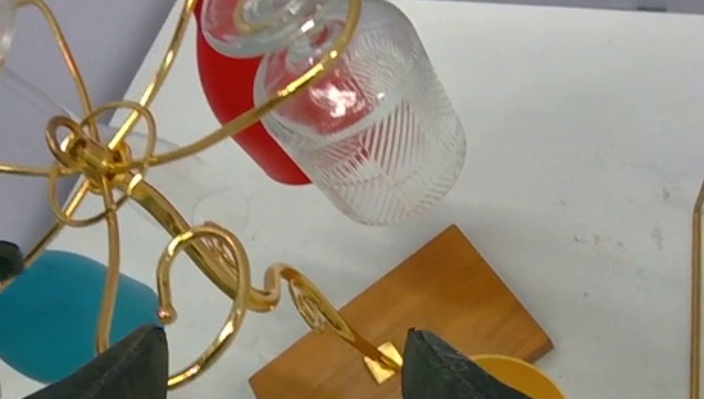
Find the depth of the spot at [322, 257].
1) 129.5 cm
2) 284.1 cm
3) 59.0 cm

3

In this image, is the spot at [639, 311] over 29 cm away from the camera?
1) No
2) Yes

2

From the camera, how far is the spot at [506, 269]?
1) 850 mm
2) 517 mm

2

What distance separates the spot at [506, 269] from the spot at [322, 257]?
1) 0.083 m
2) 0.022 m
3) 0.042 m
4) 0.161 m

4

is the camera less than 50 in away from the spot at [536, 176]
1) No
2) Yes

2

